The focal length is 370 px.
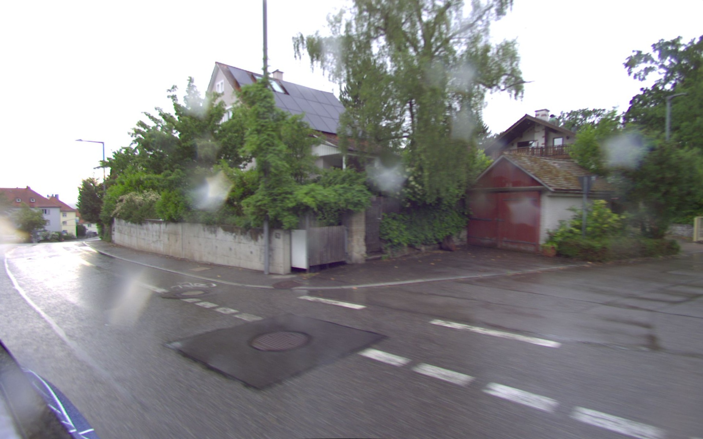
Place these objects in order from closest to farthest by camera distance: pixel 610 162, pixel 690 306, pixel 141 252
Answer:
pixel 690 306 < pixel 610 162 < pixel 141 252

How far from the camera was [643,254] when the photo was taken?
514 inches

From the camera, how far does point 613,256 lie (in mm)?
12013

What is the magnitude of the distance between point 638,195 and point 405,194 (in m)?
10.1

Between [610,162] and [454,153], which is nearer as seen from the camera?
[454,153]

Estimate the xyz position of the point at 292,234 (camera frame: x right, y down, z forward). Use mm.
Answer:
(-1441, 424, 9881)

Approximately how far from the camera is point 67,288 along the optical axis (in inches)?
342

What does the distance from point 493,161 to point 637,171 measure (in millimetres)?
5006

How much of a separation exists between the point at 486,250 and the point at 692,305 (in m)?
8.24

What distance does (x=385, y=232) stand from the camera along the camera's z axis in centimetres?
1156

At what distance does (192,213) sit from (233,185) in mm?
2212

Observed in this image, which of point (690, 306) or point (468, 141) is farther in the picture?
point (468, 141)

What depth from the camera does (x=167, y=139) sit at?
43.5 ft

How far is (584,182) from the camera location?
14.5 metres

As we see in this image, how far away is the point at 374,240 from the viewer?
1153 centimetres

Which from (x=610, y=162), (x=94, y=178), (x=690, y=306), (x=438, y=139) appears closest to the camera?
(x=690, y=306)

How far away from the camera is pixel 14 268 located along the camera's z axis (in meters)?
12.6

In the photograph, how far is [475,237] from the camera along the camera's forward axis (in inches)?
613

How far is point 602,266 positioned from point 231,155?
14.4 m

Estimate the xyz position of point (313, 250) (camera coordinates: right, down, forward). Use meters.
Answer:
(-0.86, 0.82, 9.60)

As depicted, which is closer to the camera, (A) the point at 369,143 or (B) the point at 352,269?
(B) the point at 352,269

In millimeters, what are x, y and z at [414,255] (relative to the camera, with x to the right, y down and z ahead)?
(2320, 1215, 12404)

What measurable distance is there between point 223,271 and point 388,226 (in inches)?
210
